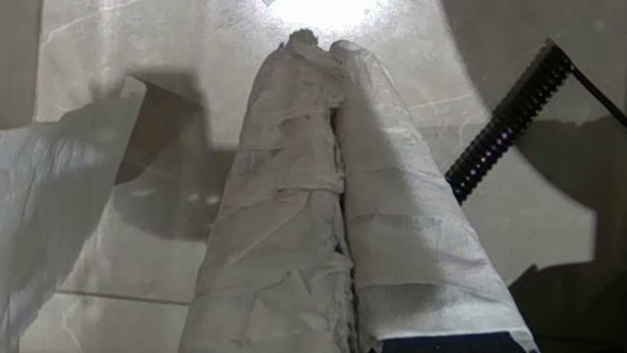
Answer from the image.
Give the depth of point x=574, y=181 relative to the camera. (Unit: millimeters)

Point x=574, y=181 sits about 621 millimeters away.

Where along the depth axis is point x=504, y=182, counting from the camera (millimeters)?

616 millimeters or so.

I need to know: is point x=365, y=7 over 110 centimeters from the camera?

no

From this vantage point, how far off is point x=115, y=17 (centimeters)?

Its depth is about 57 centimeters.

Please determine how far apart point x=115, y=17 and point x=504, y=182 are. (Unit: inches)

Around 13 inches.

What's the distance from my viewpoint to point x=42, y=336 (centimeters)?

I'd estimate 62 centimeters.

